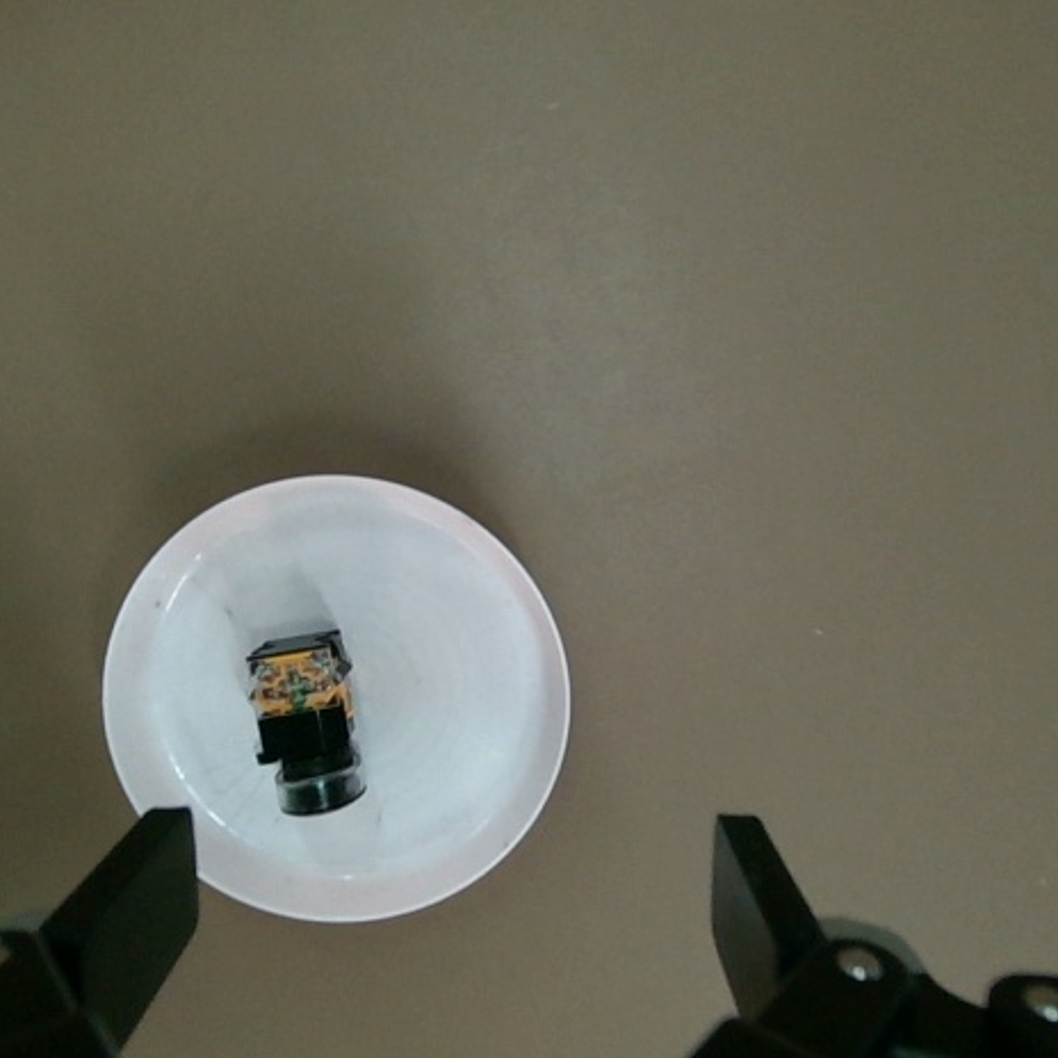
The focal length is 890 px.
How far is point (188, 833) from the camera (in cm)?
14.8
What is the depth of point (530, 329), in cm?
35.0
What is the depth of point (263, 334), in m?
0.345
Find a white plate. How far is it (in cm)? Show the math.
Pixel: (461, 687)
Opposite edges: (176, 535), (500, 859)
Span in the image = √((500 - 176)² + (859 - 535)²) = 458 px
Actual span ≈ 18.4 cm
Distance = focal length × actual span / span in the image = 890 × 18.4 / 458 = 35.8 cm
